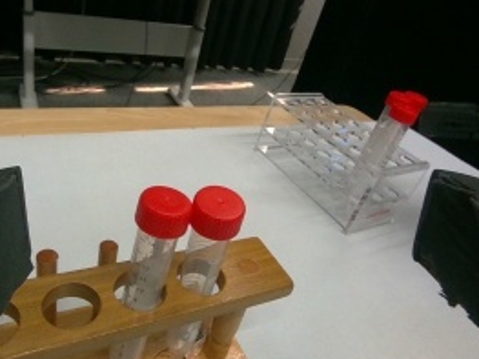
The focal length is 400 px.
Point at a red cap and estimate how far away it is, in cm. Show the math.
Pixel: (217, 206)
Endpoints: (218, 186), (218, 239)
Size in the image = 239 - 186 = 53 px
Physical size ≈ 2.1 cm
Distance = focal length · physical size / size in the image = 400 · 2.1 / 53 = 15.8 cm
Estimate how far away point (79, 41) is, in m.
1.69
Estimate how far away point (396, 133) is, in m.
0.34
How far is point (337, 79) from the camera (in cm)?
152.3
